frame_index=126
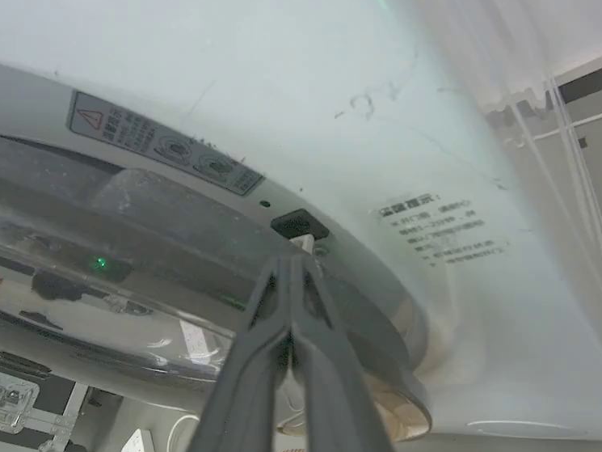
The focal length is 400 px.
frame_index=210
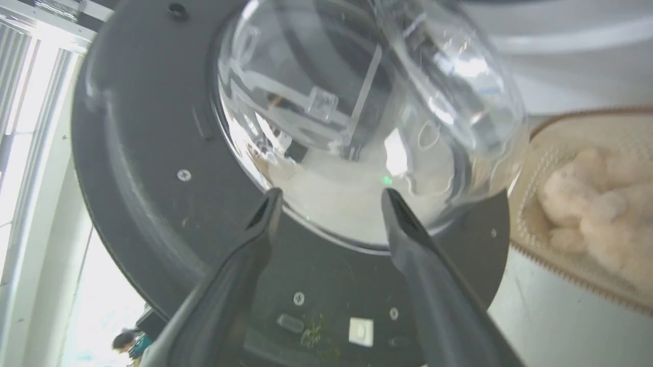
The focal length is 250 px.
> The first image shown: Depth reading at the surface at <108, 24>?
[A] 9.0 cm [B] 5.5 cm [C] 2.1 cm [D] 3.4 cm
[A]
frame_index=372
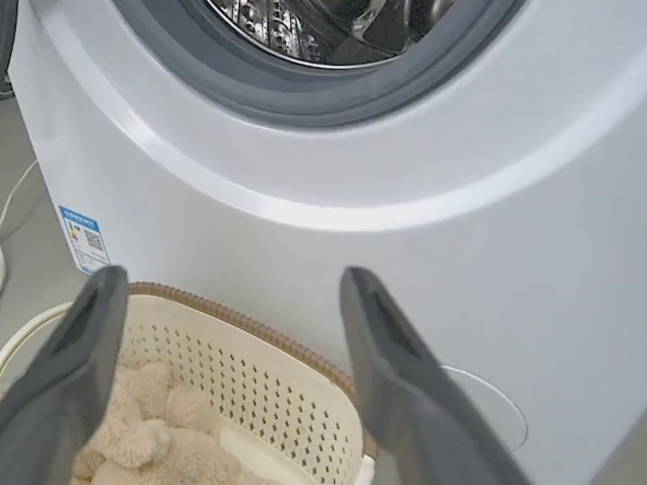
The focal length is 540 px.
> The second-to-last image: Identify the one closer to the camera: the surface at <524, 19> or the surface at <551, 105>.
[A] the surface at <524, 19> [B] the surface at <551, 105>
[A]
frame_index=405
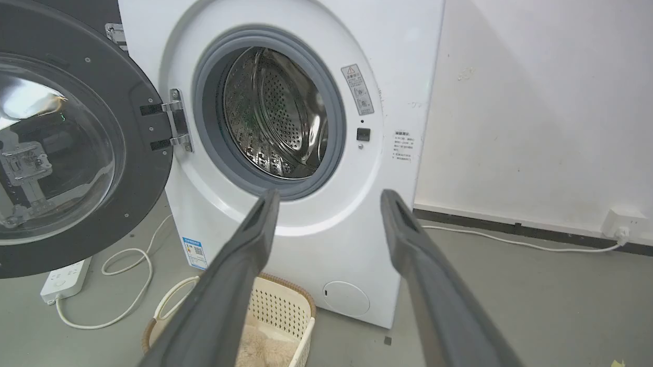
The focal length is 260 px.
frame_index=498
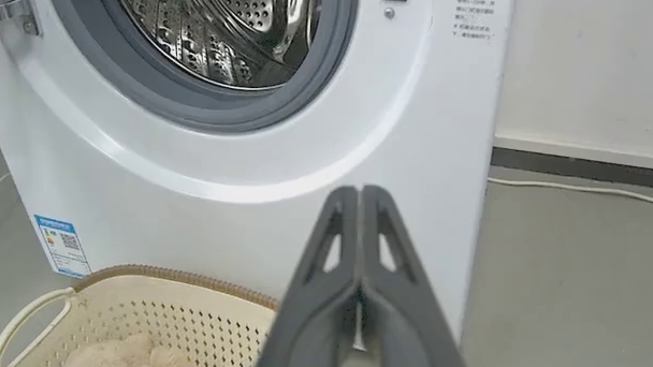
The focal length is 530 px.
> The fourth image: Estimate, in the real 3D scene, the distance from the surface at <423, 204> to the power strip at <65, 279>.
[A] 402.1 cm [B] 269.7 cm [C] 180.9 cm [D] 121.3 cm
[D]
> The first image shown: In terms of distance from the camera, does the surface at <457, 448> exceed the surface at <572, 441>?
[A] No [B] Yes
[B]
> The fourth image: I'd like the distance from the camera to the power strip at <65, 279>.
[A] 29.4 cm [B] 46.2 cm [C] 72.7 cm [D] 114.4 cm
[C]
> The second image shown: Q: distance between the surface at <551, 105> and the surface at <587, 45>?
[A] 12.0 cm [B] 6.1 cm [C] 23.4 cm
[A]
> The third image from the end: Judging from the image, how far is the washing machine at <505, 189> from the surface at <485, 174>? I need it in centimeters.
1.9 cm
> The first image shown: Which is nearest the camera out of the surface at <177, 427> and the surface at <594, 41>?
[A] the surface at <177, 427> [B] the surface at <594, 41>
[B]
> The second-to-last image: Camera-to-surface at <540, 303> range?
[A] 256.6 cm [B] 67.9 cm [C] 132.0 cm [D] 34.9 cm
[B]
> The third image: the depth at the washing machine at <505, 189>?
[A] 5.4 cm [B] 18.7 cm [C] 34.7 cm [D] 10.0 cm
[C]
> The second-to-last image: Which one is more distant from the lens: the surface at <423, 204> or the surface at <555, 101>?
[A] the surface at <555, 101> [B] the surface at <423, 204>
[B]
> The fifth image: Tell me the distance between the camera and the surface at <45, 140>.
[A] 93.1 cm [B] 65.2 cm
[B]
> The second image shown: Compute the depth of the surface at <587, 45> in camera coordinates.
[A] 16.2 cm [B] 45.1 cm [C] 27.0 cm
[C]
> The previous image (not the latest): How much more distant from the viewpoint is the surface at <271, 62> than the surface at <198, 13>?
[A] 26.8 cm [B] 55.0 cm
[A]
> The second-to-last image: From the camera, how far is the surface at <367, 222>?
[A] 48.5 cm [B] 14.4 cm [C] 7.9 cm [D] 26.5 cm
[A]
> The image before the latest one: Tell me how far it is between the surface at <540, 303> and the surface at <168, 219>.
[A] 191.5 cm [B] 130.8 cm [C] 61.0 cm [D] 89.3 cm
[B]
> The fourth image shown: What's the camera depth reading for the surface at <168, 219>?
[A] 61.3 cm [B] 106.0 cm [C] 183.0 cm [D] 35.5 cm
[B]
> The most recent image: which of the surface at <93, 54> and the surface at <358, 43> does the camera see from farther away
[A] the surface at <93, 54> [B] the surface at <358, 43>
[A]
